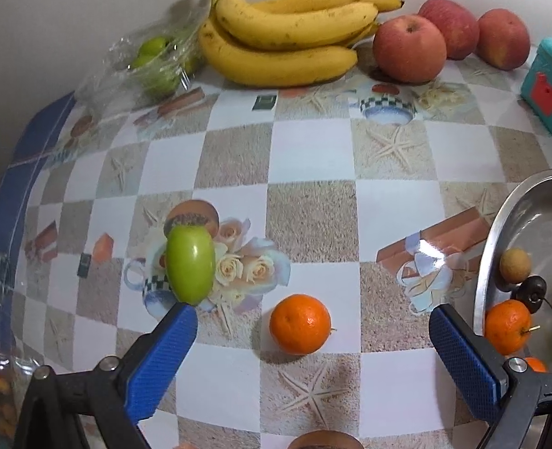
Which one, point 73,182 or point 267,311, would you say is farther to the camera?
point 73,182

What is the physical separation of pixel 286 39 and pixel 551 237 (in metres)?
0.292

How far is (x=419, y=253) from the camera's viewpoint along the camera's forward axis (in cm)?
17.4

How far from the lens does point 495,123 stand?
19.3cm

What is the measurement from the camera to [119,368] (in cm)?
6.8

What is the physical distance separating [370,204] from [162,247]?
0.170 metres

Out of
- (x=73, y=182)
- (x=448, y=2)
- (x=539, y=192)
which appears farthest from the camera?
(x=73, y=182)

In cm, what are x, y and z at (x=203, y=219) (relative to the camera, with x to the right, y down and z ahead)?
(-5.9, -0.4, 22.2)

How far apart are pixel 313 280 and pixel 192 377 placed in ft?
0.381

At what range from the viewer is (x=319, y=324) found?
5.89 inches

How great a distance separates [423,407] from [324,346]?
82 millimetres

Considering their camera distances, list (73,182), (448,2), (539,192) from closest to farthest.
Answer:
(539,192) < (448,2) < (73,182)

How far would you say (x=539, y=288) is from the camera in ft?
0.398

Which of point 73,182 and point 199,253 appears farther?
point 73,182

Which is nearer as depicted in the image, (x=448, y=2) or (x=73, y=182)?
(x=448, y=2)

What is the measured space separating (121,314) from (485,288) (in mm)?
274

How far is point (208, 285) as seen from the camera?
0.186 meters

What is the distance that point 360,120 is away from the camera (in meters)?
0.221

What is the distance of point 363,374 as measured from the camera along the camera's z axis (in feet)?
0.513

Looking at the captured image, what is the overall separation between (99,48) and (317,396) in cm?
55.9

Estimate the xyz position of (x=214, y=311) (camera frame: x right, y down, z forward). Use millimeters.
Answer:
(-46, 63, 194)

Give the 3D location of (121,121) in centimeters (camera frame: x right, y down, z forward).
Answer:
(-20.3, -12.9, 30.4)

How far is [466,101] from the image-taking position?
20.9cm
